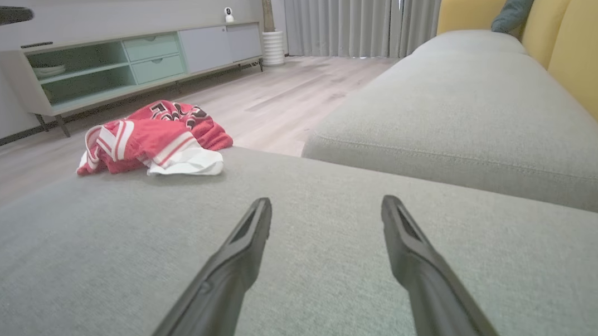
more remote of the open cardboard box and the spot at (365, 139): no open cardboard box in this image
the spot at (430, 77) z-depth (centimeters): 73.4
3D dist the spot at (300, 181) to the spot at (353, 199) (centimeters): 7.0
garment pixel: (149, 139)
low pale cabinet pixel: (132, 61)
